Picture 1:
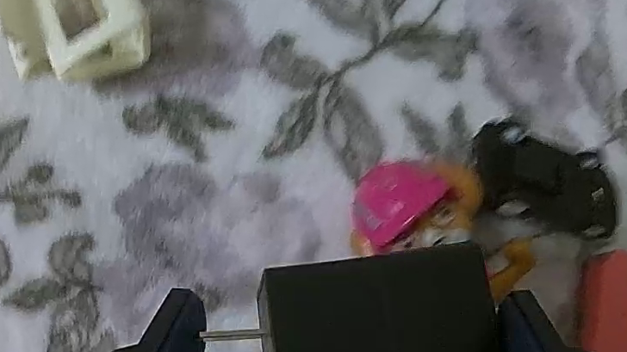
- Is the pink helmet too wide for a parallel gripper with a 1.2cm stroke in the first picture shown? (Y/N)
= Y
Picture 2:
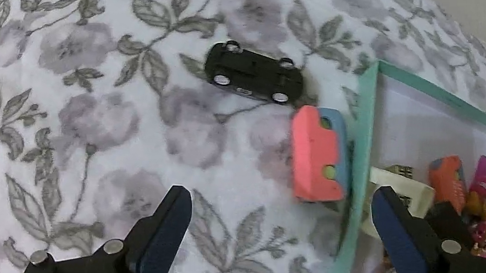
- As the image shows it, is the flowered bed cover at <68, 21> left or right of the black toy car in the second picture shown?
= left
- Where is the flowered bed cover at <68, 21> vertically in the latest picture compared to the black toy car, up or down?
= up
